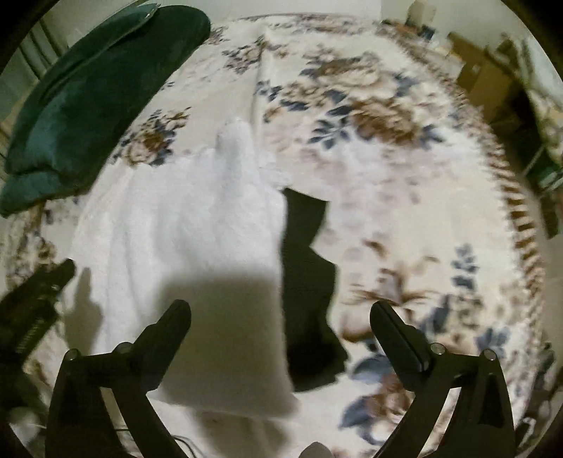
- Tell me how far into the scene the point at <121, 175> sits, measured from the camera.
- Depth: 266 millimetres.
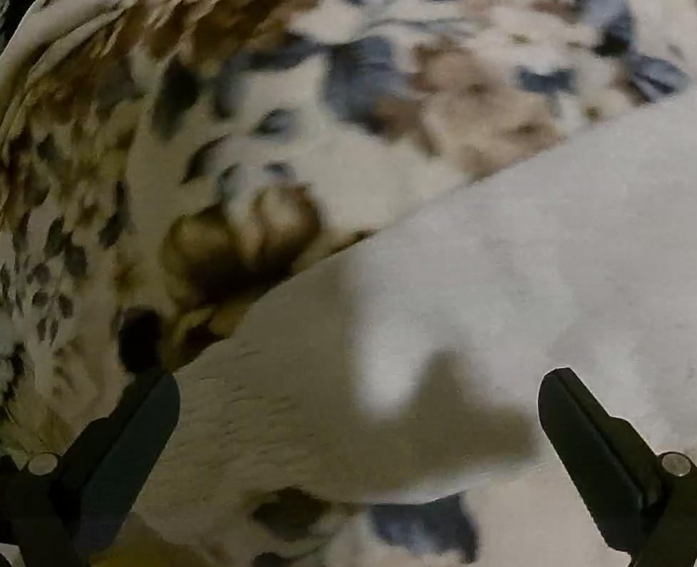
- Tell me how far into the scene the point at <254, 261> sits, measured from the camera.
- Depth: 204 millimetres.
